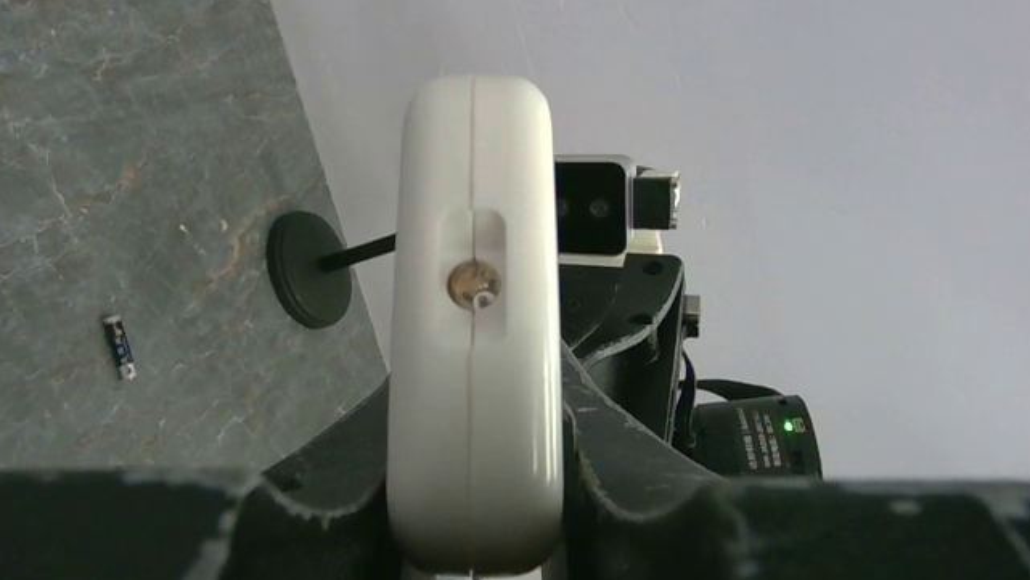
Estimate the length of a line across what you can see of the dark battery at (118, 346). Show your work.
True size ≈ 4.2 cm
Endpoints: (110, 317), (129, 379)
Size in pixels = √((129 − 110)² + (379 − 317)²) = 65 px
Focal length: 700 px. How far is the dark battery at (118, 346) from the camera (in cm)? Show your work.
Distance from the camera = focal length × true size ÷ size in pixels = 700 × 4.2 ÷ 65 = 45.2 cm
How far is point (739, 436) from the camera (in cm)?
29.9
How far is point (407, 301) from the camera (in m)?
0.071
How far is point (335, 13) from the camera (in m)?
0.788
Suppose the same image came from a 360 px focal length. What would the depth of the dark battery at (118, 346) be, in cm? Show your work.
Distance from the camera = focal length × true size ÷ size in pixels = 360 × 4.2 ÷ 65 = 23.3 cm
